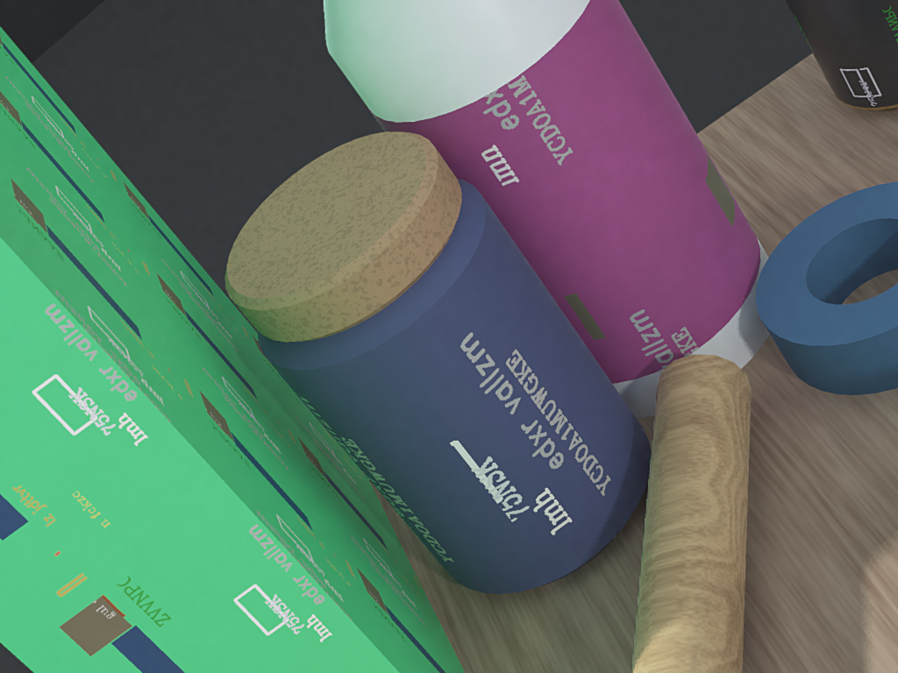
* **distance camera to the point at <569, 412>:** 42.6 centimeters.
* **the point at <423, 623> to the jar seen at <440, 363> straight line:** 7.5 centimeters.
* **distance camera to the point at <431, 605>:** 47.0 centimeters.
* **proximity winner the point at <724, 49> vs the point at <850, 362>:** The point at <850, 362>.
